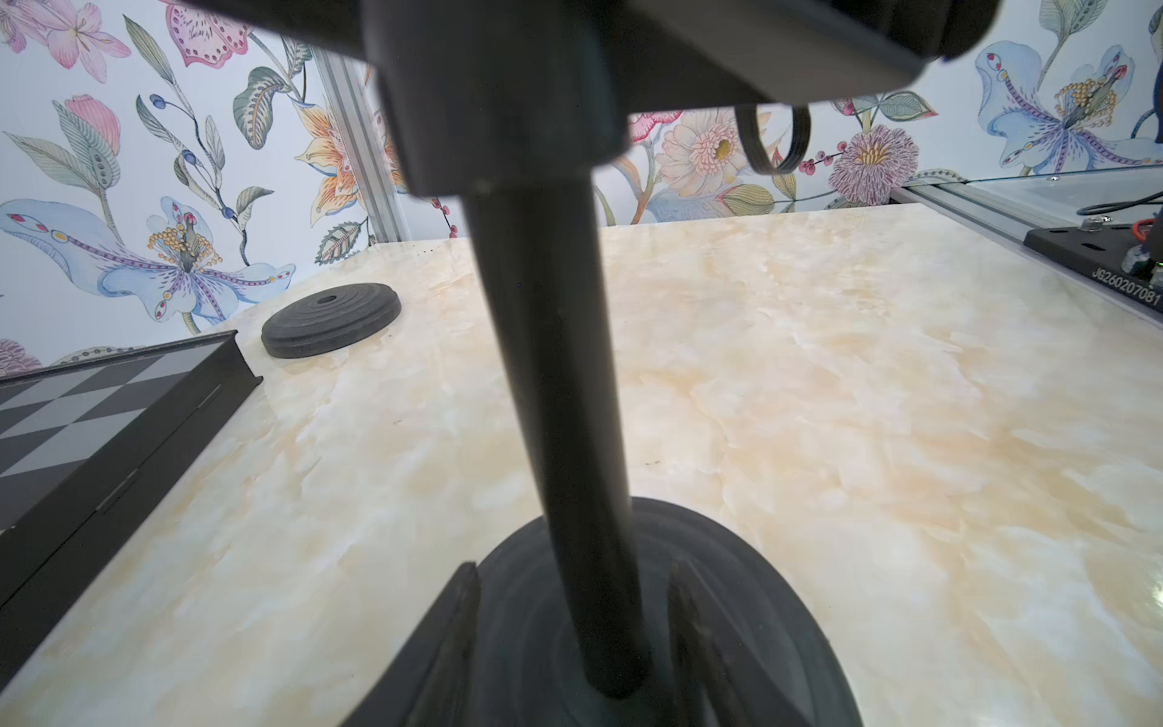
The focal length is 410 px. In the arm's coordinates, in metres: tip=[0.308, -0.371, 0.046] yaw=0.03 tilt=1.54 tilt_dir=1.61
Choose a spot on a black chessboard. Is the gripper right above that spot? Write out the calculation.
Black chessboard: pixel (106, 425)
Going straight down, the gripper lands at: (597, 688)
Gap right in the image ≈ -0.232 m
Gap up in the image ≈ 0.099 m
Image right, in the arm's axes = (cos(yaw), sin(yaw)) = (cos(0.03), sin(0.03)) = (1.000, 0.030)
Image up, in the arm's axes = (-sin(yaw), cos(yaw)) = (-0.030, 1.000)
Move = gap right * image right + gap up * image up = -0.232 * (1.000, 0.030) + 0.099 * (-0.030, 1.000) = (-0.235, 0.092) m
New position = tip + move = (0.308, -0.371) + (-0.235, 0.092) = (0.073, -0.279) m
Length of the move = sqrt((-0.235)^2 + 0.092^2) = 0.252 m
Lined up (within 0.02 m)? 0.252 >= 0.02, so no
